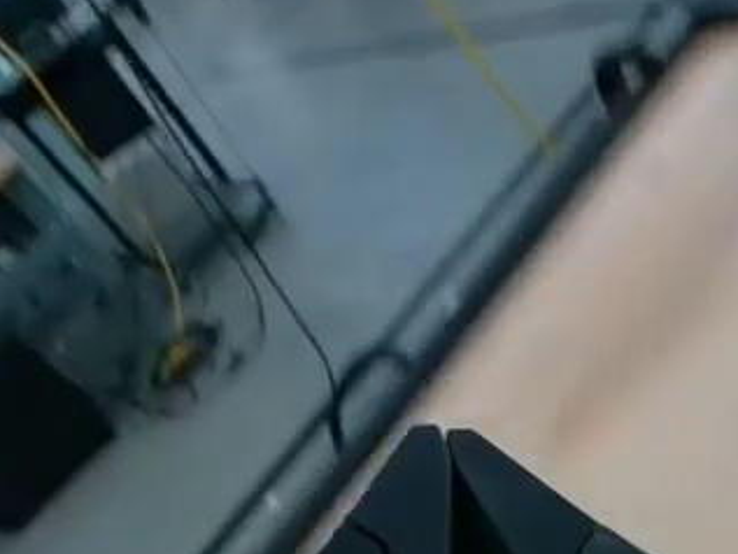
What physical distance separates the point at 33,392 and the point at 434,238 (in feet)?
4.626

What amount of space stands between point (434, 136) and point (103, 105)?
50.61 inches

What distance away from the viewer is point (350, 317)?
2.380 meters

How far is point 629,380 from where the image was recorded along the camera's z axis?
1.612 feet

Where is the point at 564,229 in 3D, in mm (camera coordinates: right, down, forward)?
(168, -40, 648)

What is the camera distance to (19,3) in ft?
8.904

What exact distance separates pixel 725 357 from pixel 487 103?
2.644 metres

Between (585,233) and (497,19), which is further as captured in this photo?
(497,19)

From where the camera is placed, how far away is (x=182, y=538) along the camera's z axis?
1.999 m

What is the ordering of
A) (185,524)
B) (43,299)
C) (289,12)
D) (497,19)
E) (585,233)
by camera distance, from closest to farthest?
(585,233) < (185,524) < (43,299) < (497,19) < (289,12)

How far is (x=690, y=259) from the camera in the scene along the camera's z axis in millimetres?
547

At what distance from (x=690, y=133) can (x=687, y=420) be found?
0.315 meters

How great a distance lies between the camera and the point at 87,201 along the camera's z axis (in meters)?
2.983

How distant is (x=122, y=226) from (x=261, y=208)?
0.579 metres

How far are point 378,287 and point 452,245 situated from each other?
27.2cm

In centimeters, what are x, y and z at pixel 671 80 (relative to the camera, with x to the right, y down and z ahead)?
(29.6, -19.2, 74.5)

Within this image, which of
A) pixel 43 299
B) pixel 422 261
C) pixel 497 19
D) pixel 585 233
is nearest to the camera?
pixel 585 233

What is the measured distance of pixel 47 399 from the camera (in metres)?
2.492

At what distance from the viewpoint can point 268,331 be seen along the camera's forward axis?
2.549 metres

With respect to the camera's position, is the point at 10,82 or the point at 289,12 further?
the point at 289,12

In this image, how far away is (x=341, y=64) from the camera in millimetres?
4177

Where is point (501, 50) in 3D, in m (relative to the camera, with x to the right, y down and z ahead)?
(0.574, -0.975, 3.309)

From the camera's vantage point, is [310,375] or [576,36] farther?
[576,36]
